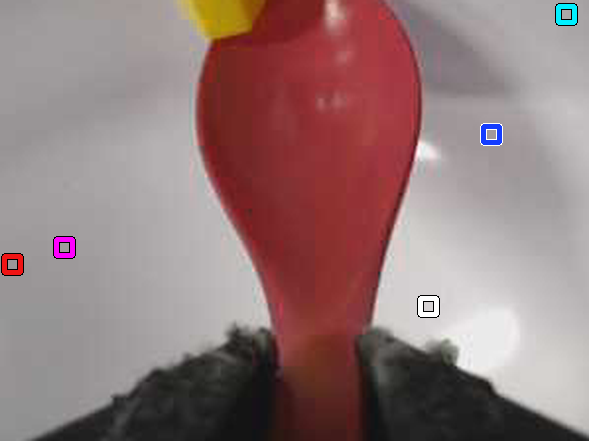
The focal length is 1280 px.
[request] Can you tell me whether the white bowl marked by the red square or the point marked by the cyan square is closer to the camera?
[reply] The point marked by the cyan square.
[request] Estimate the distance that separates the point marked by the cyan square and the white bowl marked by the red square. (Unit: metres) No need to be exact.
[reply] 0.11 m.
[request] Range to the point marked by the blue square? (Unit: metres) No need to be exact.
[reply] 0.25 m.
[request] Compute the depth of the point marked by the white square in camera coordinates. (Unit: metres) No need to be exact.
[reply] 0.26 m.
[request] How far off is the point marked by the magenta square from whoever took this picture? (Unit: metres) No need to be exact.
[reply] 0.26 m.
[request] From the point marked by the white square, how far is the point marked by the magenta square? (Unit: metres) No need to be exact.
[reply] 0.07 m.
